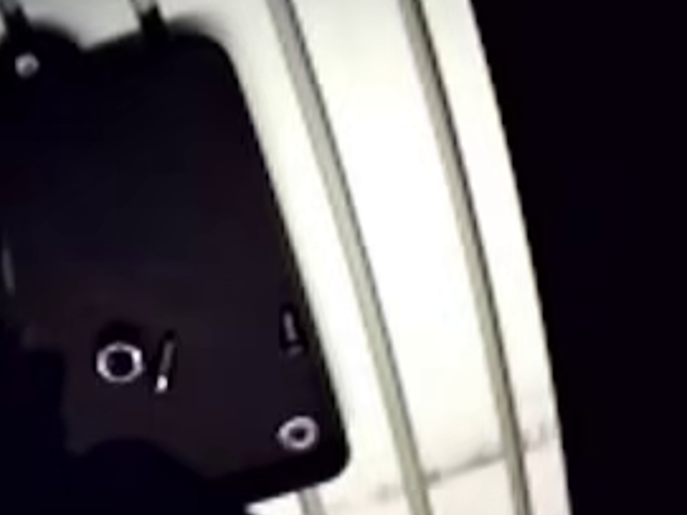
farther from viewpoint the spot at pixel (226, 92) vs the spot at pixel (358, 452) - the spot at pixel (358, 452)
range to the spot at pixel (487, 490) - 463 mm
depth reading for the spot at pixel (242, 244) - 396 mm
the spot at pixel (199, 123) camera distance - 376 mm
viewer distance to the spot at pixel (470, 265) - 425 mm
